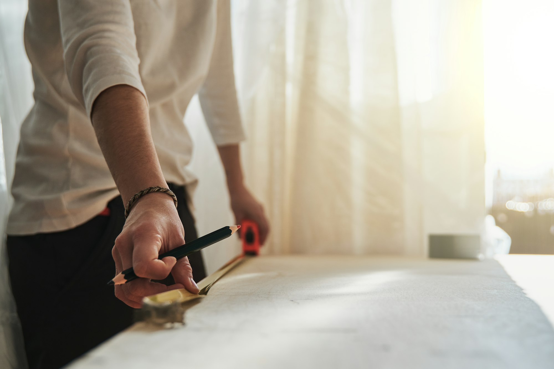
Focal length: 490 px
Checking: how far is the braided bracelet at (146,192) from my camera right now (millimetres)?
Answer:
573 millimetres
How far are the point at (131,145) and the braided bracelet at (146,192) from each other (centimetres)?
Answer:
6.9 centimetres
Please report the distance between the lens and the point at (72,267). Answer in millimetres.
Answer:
817 millimetres
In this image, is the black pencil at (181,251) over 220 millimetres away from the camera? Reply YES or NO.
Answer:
YES
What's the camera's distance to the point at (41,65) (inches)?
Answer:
31.3 inches
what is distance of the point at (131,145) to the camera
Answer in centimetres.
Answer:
60.0 centimetres
